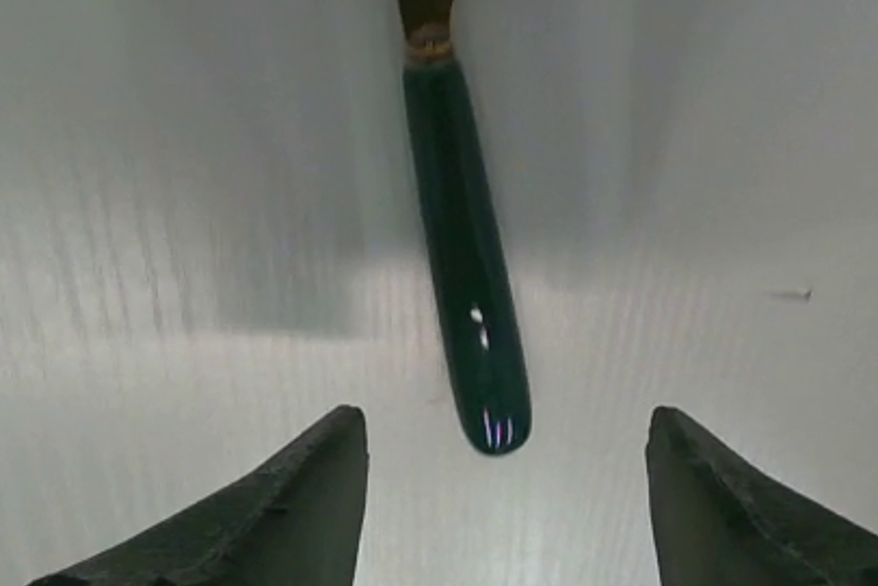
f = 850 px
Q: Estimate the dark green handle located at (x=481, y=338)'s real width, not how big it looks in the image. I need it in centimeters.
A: 1.3 cm
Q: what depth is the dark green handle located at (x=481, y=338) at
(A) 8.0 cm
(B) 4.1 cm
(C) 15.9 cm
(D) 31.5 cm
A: (C)
